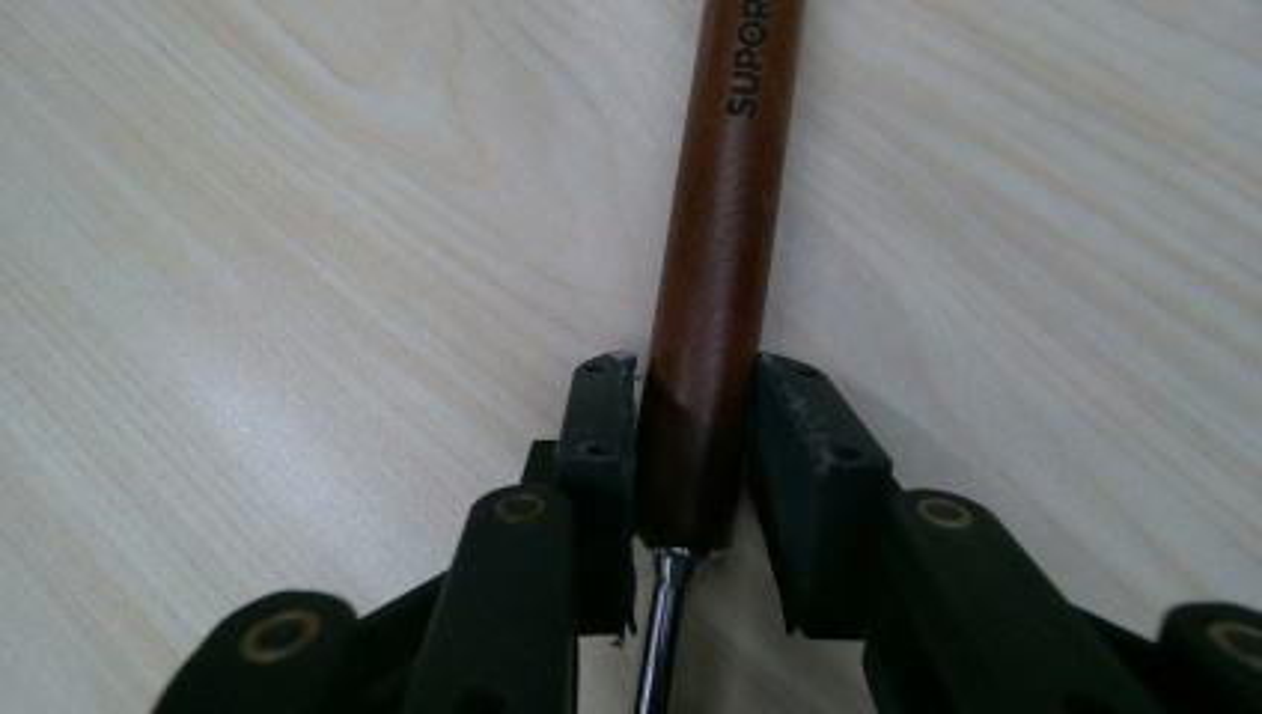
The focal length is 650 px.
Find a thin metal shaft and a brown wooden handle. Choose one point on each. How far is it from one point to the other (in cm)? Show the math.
Thin metal shaft: pixel (665, 626), depth ≈ 8.2 cm
Brown wooden handle: pixel (721, 224), depth ≈ 8.8 cm
Gap across the image ≈ 5.3 cm
Depth gap = 8.8 - 8.2 = 0.6 cm
Total distance = √(gap across the image² + depth gap²) = √(5.3² + 0.6²) = 5.3 cm
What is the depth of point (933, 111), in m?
0.121
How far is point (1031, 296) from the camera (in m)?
0.114
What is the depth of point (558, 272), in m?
0.120
